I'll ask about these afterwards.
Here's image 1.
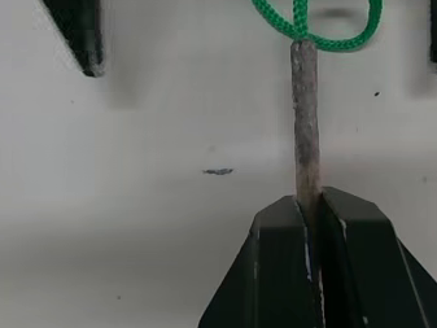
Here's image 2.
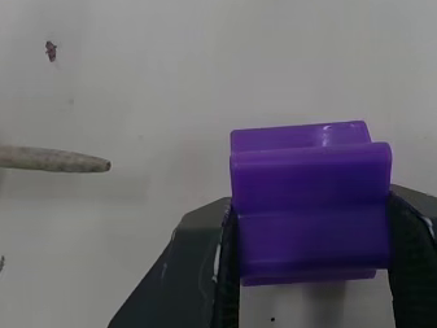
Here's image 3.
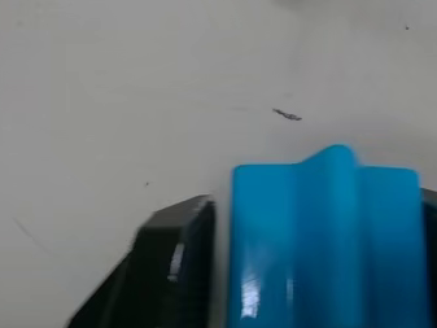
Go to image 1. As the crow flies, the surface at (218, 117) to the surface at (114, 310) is 1.8 in.
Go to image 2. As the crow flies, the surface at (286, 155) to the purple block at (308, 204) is 0.4 in.
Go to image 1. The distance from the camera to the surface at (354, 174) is 4.2 in.
